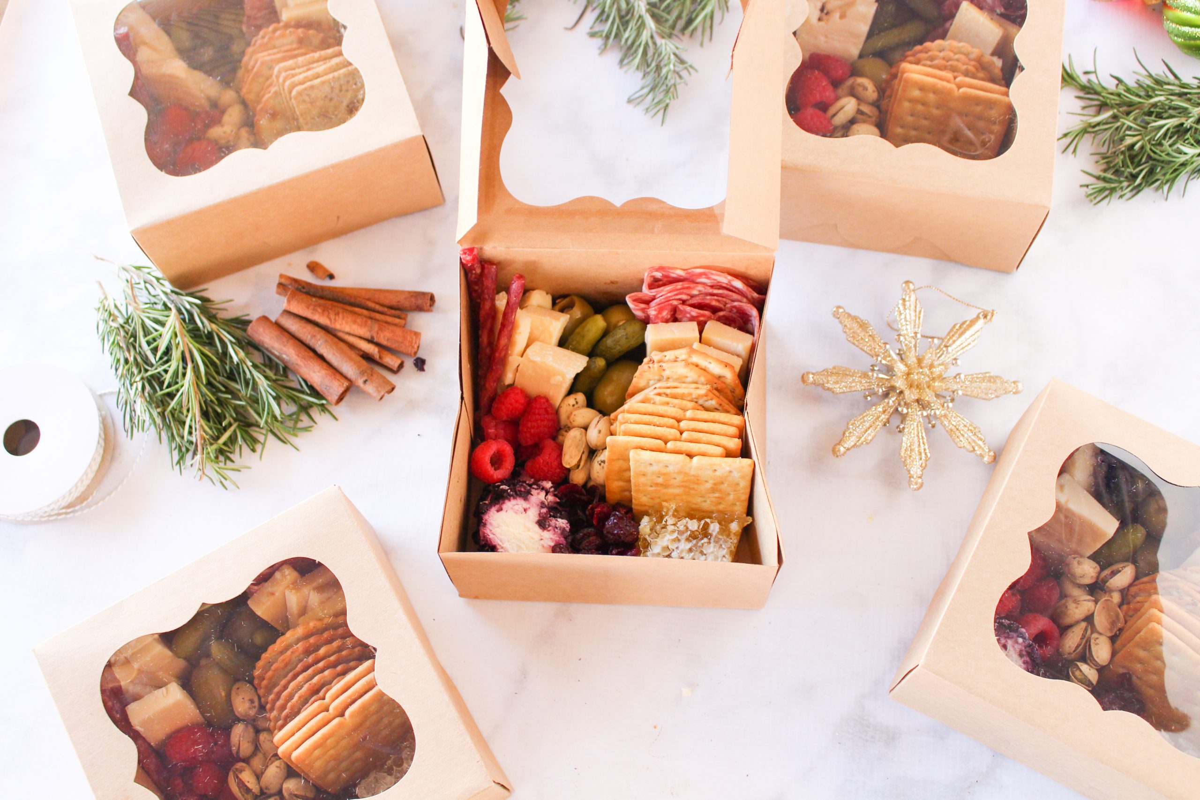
How much distance separates the camera from the spot at pixel (1167,480) in millimeters? Format: JSON
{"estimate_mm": 483}
How much distance separates the camera from the rosemary sprig at pixel (197,376) in millimeters? Format: JSON
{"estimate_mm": 535}
How much distance separates the camera from the cinnamon stick at pixel (353,323) in millimeters? Format: JSON
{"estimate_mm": 553}
